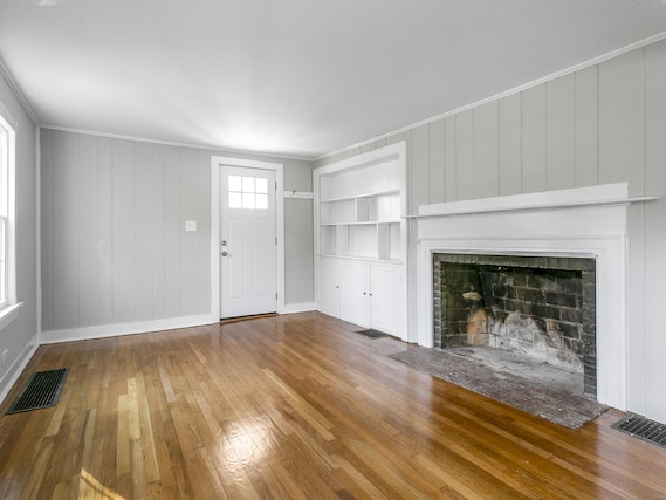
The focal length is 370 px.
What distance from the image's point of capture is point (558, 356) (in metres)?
3.35

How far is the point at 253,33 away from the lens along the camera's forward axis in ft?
7.41

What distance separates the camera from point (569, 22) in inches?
86.9

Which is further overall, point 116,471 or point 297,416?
point 297,416

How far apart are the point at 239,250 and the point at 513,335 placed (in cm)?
356

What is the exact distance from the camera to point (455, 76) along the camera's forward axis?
9.56 ft

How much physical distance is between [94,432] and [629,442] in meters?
3.11

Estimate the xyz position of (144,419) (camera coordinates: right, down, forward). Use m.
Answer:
(-1.22, 1.09, 2.37)

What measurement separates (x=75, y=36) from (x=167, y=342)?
3.01 meters

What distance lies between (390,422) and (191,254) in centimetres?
349

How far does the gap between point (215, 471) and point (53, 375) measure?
2213 millimetres

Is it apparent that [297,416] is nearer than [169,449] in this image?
No

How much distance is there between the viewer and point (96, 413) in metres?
2.44

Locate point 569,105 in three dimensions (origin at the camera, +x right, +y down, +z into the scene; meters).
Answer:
(1.74, -1.06, 2.80)

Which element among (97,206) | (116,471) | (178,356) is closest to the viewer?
(116,471)

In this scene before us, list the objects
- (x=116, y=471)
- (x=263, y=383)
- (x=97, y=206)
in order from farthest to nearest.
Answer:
1. (x=97, y=206)
2. (x=263, y=383)
3. (x=116, y=471)

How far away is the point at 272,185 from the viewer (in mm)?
5494

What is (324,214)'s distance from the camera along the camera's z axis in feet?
18.9

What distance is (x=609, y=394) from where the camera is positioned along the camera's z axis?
259 cm

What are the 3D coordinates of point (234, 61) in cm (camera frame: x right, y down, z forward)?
(-69, -132, 260)

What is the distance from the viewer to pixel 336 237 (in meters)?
5.66

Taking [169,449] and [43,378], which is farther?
[43,378]

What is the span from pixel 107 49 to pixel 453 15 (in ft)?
7.17
